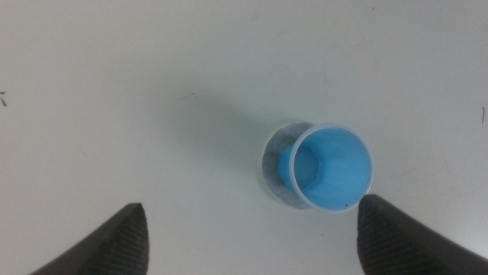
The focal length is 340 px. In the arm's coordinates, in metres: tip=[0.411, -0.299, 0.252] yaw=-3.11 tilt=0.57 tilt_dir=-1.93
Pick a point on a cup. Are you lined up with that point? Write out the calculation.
Cup: pixel (324, 166)
Spot straight below the gripper: (198, 201)
Error right in the picture ≈ 0.129 m
Error up in the picture ≈ 0.030 m
Picture right, in the arm's axes = (cos(yaw), sin(yaw)) = (cos(-3.11), sin(-3.11)) = (-1.000, -0.032)
Picture up, in the arm's axes = (-sin(yaw), cos(yaw)) = (0.032, -1.000)
Move = error right × picture right + error up × picture up = 0.129 × (-1.000, -0.032) + 0.030 × (0.032, -1.000) = (-0.128, -0.034) m
New position = tip + move = (0.411, -0.299) + (-0.128, -0.034) = (0.283, -0.333) m
Distance to move = √((-0.128)² + (-0.034)²) = 0.132 m
Lined up (within 0.02 m)? 0.132 ≥ 0.02, so no
